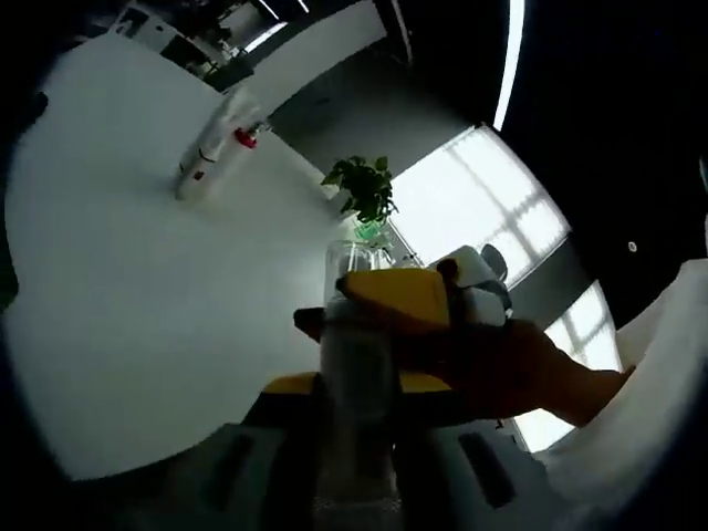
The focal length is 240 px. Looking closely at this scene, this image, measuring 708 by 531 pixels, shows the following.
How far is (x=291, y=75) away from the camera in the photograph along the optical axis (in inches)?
80.66

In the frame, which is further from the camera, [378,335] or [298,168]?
[298,168]

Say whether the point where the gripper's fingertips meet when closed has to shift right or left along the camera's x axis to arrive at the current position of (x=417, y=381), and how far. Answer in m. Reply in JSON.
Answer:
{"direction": "right", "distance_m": 0.028}

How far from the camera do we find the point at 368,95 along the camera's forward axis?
2.62 metres

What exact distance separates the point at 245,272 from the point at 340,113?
10.407ft

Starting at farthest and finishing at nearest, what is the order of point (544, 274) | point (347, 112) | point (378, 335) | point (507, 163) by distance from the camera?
point (347, 112)
point (507, 163)
point (544, 274)
point (378, 335)

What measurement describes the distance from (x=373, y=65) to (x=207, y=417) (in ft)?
13.34

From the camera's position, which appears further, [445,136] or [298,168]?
[445,136]

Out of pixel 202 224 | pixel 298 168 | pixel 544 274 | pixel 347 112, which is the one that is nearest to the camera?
pixel 202 224

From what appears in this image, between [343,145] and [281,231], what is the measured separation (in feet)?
8.54

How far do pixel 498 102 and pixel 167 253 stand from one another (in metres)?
2.62

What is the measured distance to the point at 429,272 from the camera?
101 millimetres

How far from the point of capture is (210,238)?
0.30 meters

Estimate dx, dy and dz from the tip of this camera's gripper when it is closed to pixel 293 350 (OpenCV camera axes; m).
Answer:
(-0.092, 0.074, 0.194)

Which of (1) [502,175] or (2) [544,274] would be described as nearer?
(2) [544,274]

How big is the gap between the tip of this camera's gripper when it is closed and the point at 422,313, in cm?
5.4

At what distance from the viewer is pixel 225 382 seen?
0.19m

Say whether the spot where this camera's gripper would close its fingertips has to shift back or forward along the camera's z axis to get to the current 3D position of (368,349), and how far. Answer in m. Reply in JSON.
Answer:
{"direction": "back", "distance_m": 0.035}

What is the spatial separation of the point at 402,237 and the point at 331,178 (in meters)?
1.47

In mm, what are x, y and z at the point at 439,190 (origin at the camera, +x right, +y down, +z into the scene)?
(920, -839, 2419)

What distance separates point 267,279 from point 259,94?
2893mm

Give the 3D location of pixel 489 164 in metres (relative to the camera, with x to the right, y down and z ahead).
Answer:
(1.547, -1.189, 2.241)

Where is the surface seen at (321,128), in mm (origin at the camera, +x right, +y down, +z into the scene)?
(-498, -1865, 2775)

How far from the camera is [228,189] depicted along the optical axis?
0.42 meters

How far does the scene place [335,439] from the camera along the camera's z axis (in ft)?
0.21

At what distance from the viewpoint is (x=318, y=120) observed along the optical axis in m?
2.79

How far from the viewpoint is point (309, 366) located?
321 mm
